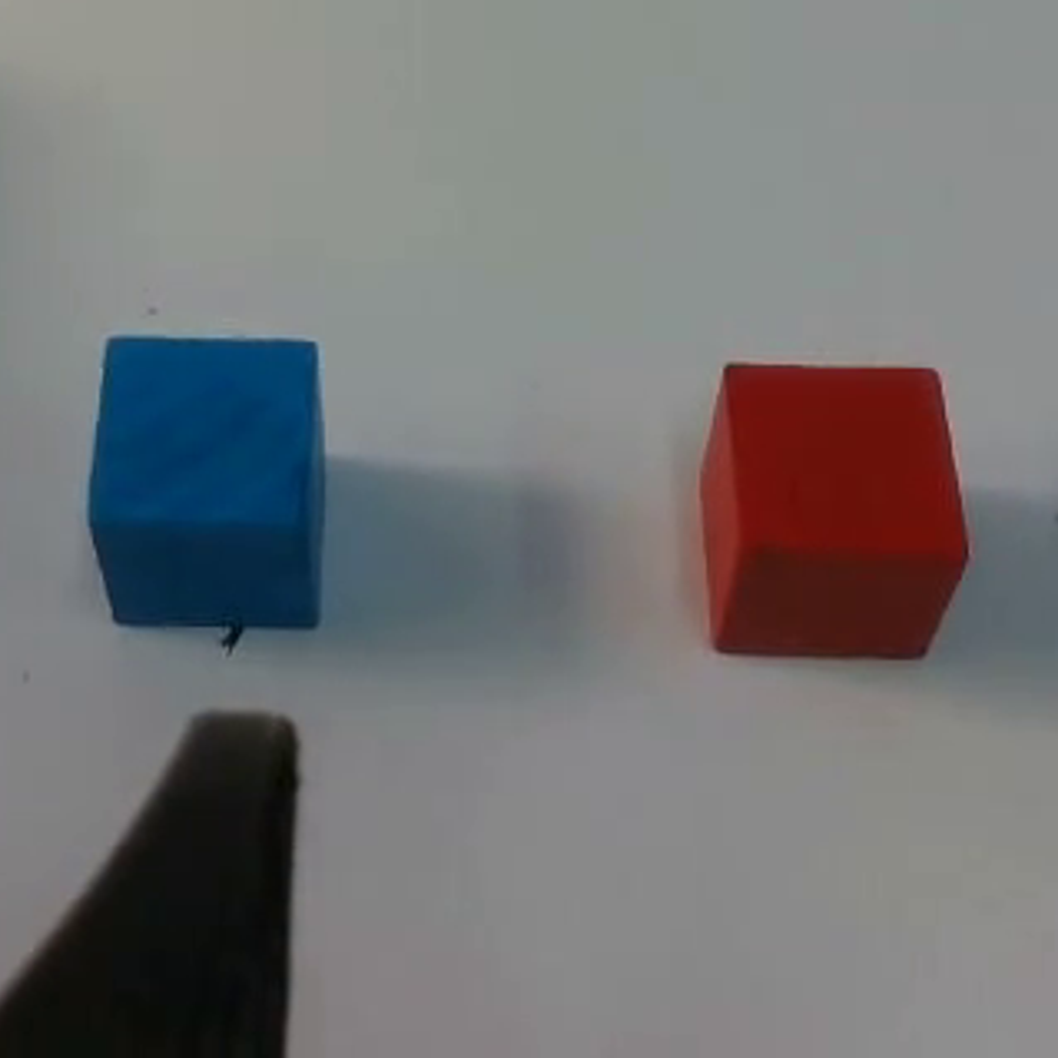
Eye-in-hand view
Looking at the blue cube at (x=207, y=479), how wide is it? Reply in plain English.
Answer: To grasp the blue cube at (x=207, y=479), the gripper must open about 49 millimetres.
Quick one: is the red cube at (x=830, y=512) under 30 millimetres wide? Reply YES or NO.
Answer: NO
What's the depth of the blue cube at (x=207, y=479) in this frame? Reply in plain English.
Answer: The camera sees the blue cube at (x=207, y=479) at a depth of 423 millimetres.
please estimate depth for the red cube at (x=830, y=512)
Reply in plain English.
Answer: Relative to the camera, the red cube at (x=830, y=512) sits at a depth of 417 millimetres.
